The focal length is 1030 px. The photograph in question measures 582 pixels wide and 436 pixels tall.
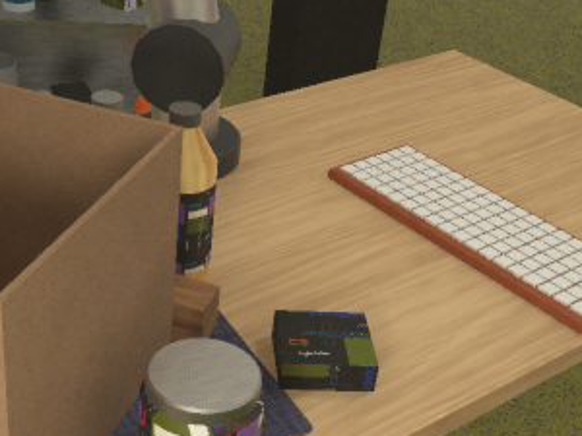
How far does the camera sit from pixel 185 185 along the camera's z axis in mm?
930

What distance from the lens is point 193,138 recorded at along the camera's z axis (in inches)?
36.54

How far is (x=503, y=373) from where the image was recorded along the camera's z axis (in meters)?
0.928

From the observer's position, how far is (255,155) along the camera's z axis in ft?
4.074

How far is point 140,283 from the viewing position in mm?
781

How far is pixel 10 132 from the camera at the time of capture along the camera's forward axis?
835mm

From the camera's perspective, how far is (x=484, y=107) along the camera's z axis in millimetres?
1436

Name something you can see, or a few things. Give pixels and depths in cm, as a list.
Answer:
- box [324, 351]: 87.5 cm
- keyboard [497, 237]: 110.1 cm
